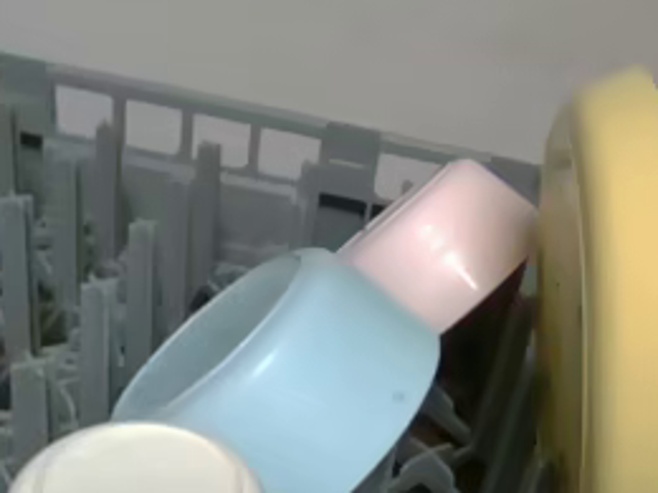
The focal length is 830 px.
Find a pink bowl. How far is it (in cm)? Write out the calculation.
Pixel: (446, 243)
Endpoints: (403, 198), (495, 289)
Span in the image = √((495 - 403)² + (289 - 198)²) = 129 px
Real span ≈ 5.5 cm
Distance = focal length × real span / span in the image = 830 × 5.5 / 129 = 35.4 cm
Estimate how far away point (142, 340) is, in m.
0.360
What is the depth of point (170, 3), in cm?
54.0
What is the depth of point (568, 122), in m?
0.255
